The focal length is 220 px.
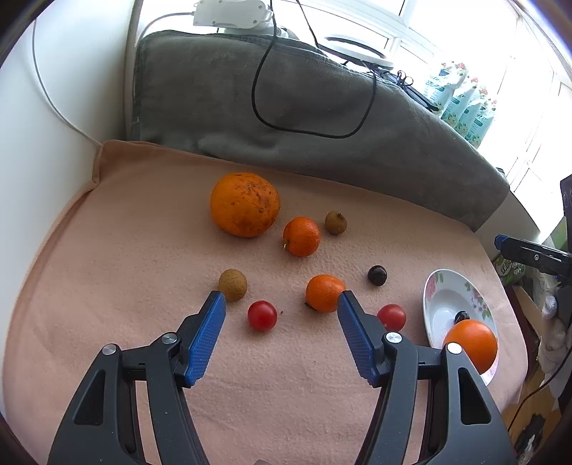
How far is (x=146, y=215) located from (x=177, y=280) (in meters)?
0.094

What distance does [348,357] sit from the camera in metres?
0.170

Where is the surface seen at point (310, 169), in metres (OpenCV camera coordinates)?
(0.041, -0.098, 0.307)

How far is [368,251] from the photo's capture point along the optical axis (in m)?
0.270

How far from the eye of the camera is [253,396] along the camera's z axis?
0.130 metres

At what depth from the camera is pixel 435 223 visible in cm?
37.7

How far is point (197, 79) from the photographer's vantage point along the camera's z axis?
0.722ft

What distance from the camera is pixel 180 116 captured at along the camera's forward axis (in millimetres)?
258

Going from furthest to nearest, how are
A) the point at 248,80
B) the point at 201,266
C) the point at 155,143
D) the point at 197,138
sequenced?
the point at 197,138 > the point at 155,143 > the point at 248,80 > the point at 201,266

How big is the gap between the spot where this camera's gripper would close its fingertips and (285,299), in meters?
0.072

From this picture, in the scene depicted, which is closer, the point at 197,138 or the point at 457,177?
the point at 197,138

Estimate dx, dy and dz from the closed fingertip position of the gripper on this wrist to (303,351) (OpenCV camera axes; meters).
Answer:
(0.018, 0.060, 0.035)

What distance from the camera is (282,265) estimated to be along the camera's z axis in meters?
0.224

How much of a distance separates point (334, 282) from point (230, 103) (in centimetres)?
25.2

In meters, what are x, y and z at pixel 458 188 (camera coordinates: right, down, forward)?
(0.374, -0.104, 0.347)

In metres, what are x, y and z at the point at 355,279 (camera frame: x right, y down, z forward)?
(0.083, 0.047, 0.236)

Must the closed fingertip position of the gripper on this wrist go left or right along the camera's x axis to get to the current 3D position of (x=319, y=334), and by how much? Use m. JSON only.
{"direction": "right", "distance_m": 0.034}

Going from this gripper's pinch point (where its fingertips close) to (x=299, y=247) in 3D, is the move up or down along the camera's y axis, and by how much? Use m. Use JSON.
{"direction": "up", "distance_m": 0.025}

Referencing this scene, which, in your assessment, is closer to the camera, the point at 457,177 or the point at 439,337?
the point at 439,337

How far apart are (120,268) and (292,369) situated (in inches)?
6.99

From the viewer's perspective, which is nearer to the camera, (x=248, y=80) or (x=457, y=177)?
(x=248, y=80)

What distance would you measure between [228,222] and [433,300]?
0.262 meters

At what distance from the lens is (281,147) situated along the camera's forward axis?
0.946ft

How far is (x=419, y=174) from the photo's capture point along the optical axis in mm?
319

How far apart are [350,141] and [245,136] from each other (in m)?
0.148

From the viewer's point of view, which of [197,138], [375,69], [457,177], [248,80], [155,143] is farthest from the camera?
[375,69]

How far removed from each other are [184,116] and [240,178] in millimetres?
156
